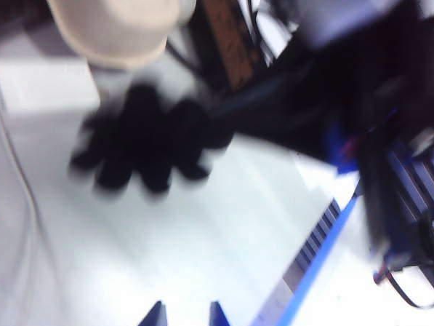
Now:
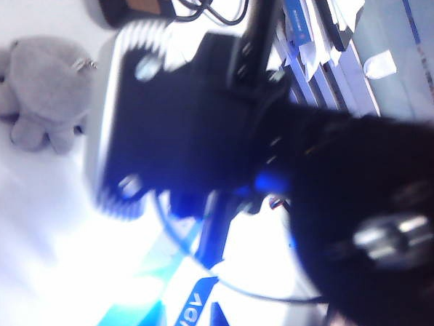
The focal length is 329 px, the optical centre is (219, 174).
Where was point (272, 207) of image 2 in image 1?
[378, 281]
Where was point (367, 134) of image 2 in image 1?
moved
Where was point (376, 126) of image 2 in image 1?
moved
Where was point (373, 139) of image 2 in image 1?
moved
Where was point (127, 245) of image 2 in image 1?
[233, 317]
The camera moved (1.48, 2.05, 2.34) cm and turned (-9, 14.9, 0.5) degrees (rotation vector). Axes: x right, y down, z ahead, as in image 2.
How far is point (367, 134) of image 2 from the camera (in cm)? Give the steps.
Same point in image 1: it moved, so can't triangulate
Estimated depth: about 9.4 cm
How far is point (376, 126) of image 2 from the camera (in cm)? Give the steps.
Same point in image 1: it moved, so can't triangulate
Estimated depth: about 9.3 cm
